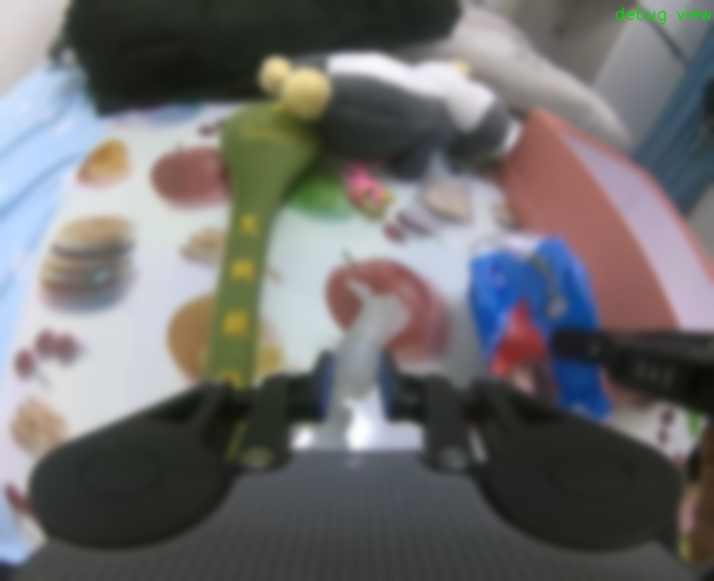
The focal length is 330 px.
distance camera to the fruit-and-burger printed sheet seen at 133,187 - 0.261 m
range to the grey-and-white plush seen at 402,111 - 0.281 m
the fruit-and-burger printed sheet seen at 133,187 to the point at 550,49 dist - 2.338 m
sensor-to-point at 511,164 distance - 0.398 m
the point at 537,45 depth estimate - 1.454 m
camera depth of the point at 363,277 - 0.265 m
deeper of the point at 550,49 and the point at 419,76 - the point at 550,49
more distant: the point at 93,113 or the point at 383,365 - the point at 93,113
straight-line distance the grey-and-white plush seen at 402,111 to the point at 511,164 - 0.204 m
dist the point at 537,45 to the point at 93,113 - 2.246 m
